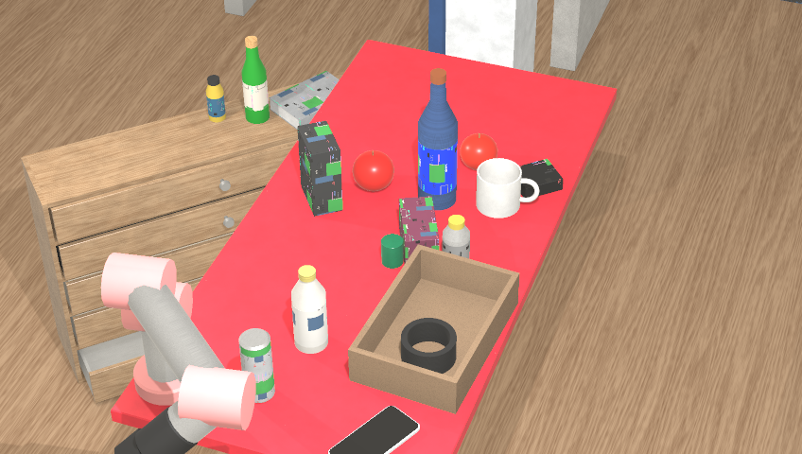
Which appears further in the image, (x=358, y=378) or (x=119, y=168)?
(x=119, y=168)

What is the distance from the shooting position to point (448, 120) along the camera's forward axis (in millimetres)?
2917

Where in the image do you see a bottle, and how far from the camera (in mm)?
[457, 236], 2847 mm

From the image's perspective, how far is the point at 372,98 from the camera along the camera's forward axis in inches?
131.00

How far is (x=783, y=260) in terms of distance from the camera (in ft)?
14.222

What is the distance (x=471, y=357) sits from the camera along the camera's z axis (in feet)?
8.602

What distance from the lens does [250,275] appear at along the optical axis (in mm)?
2896

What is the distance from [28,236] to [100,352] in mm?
562

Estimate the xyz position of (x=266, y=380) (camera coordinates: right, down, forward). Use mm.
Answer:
(-228, 260, 2613)

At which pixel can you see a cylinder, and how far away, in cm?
(392,251), 287.9 cm

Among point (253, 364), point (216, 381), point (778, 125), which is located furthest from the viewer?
point (778, 125)

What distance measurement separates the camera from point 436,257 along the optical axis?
283.1cm

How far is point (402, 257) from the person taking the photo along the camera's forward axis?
2.905 metres

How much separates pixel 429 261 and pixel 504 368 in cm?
123.5

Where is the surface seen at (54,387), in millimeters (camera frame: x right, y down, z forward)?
(-894, 413, 3982)

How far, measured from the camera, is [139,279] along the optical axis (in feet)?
7.914

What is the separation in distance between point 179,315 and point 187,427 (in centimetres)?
18.4

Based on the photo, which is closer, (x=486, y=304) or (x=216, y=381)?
(x=216, y=381)

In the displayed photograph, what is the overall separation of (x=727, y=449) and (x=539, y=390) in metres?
0.494
